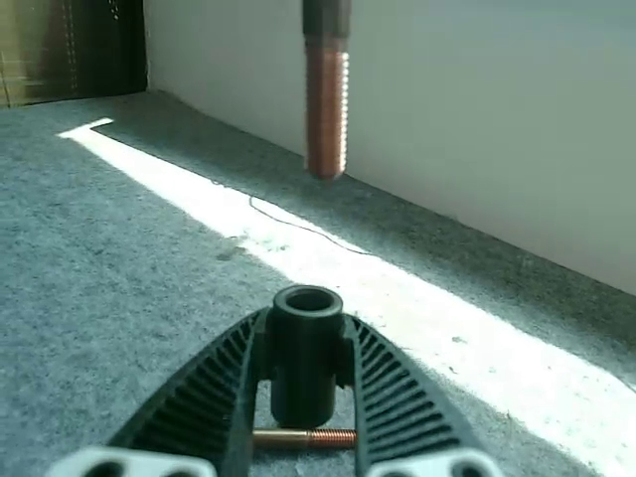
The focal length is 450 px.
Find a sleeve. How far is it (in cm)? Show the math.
Position in the image: (306, 343)
Edge pixels: (305, 285), (305, 428)
Apparent span = 428 - 285 = 143 px
Physical span ≈ 3.9 cm
Depth = focal length · physical span / apparent span = 450 · 3.9 / 143 = 12.3 cm
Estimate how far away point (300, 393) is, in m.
0.12
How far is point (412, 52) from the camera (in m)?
0.45
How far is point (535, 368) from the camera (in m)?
0.31
